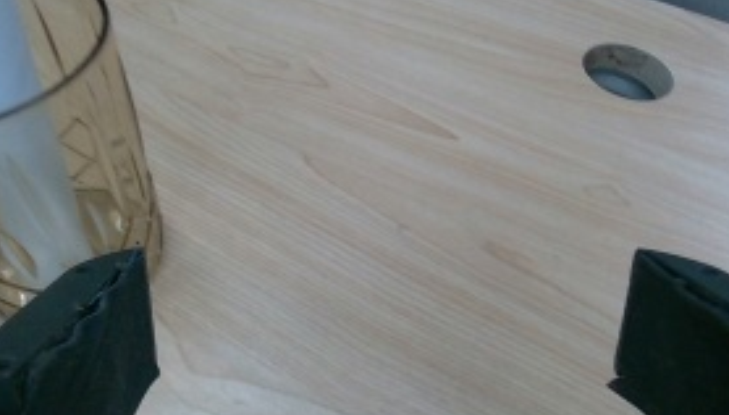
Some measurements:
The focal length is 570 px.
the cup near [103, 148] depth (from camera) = 157 mm
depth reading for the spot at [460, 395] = 199 mm
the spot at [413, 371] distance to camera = 203 mm
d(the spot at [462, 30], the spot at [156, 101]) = 178 mm
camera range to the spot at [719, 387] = 75 mm
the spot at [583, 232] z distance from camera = 252 mm
